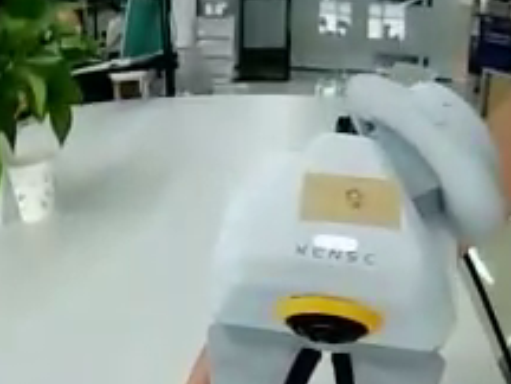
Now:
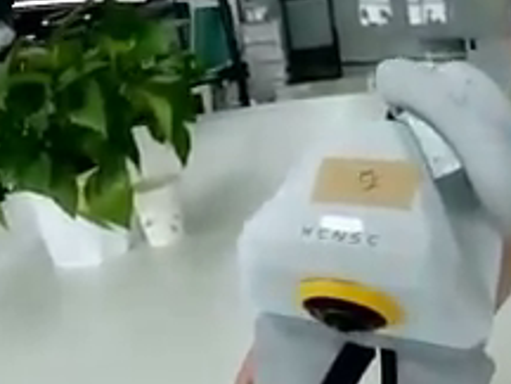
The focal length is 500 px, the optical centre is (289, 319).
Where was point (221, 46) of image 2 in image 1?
[154, 34]
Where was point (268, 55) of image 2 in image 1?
[218, 51]
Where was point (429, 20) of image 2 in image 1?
[386, 35]
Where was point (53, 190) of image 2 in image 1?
out of view
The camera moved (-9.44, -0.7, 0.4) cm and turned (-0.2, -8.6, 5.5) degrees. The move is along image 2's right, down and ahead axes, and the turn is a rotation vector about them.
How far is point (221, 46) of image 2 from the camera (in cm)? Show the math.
Same point in image 1: (154, 34)
Lens distortion: too large to triangulate
Depth by eye ≈ 160.1 cm
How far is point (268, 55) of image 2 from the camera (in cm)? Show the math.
Same point in image 1: (218, 51)
Lens distortion: too large to triangulate
Depth by eye ≈ 542.3 cm
